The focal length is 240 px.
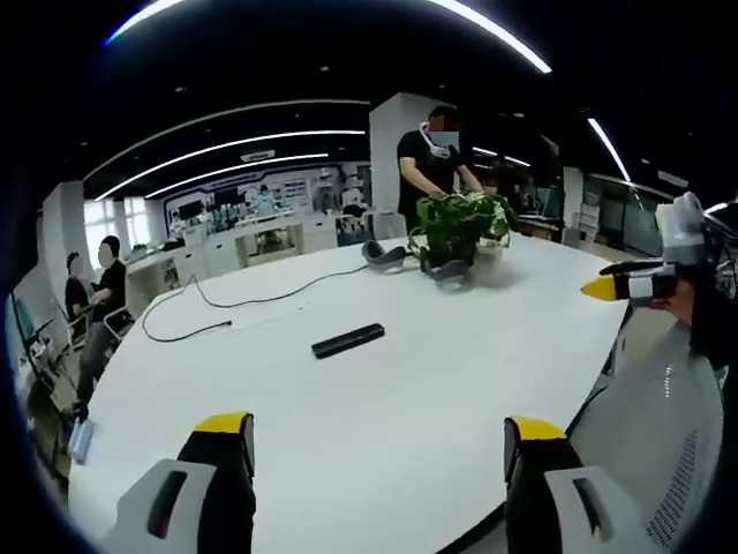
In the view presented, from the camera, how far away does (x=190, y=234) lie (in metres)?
1.966

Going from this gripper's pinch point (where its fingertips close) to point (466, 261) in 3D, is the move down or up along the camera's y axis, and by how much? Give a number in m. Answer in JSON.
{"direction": "up", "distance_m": 0.155}

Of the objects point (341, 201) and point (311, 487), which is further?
point (341, 201)

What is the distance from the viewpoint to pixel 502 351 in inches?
16.28

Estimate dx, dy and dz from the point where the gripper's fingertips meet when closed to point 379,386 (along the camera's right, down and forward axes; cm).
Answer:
(0.1, 9.0, 24.0)

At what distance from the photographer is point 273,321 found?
55.6cm

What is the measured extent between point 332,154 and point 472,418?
4.823 metres

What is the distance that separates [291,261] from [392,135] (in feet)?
8.532

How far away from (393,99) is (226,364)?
340.6cm

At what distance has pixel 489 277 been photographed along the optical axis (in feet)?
2.284

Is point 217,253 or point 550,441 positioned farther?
point 217,253

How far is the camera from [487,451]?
23.5cm

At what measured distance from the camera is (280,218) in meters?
2.442

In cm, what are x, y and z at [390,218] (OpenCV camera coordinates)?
(11.2, -95.0, 290.4)

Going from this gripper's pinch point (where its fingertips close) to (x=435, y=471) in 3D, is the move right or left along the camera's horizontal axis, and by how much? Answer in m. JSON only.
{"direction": "right", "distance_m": 0.065}

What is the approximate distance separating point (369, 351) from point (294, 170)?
4.516 m

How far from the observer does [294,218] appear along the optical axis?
8.229ft

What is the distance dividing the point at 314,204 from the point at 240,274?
2.523 metres

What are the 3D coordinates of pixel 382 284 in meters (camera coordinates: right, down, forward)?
(0.003, -0.035, 0.737)

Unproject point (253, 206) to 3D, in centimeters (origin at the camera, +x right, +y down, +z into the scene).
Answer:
(-190.4, -133.7, 309.7)

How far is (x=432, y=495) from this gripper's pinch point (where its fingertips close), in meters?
0.187

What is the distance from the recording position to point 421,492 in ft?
0.653

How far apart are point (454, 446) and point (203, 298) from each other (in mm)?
888

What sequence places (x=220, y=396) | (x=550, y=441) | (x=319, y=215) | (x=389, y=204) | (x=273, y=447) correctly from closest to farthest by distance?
(x=550, y=441)
(x=273, y=447)
(x=220, y=396)
(x=319, y=215)
(x=389, y=204)

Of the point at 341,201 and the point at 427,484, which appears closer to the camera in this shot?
the point at 427,484

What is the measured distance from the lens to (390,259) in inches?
32.57

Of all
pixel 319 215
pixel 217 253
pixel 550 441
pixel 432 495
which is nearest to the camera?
pixel 550 441
